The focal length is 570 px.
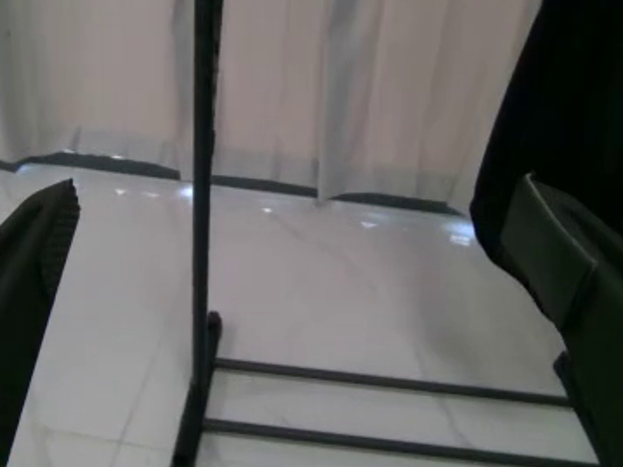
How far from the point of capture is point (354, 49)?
1.491m

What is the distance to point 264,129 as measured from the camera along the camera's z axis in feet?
5.316

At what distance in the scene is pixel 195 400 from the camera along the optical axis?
956 millimetres

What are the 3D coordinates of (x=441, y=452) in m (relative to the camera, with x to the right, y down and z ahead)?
(0.216, 0.368, 0.985)

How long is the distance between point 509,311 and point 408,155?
531 mm

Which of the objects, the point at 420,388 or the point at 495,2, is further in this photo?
the point at 495,2

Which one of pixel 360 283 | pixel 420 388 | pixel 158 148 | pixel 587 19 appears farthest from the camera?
pixel 158 148

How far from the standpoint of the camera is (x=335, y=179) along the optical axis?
5.408ft

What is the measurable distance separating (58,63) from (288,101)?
66.7cm

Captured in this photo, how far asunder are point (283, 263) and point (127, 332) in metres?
0.431

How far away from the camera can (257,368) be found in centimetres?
108.6

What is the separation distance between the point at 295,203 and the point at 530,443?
0.871 meters

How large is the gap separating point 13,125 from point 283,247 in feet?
2.833

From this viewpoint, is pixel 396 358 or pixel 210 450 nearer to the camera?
pixel 210 450

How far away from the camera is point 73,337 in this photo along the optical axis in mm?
1081

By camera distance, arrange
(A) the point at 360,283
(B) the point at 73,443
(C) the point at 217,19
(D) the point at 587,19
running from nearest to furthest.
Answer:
(C) the point at 217,19 → (D) the point at 587,19 → (B) the point at 73,443 → (A) the point at 360,283

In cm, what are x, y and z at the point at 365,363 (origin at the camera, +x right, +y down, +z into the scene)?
(10.4, 25.9, 114.8)

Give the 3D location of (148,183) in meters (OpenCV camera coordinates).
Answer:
(-0.485, -0.149, 1.630)

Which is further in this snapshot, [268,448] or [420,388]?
[420,388]

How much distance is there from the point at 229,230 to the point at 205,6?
0.984 m

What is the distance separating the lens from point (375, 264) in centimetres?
145.1

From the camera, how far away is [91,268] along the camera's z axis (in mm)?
1271

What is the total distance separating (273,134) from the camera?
162.6 cm
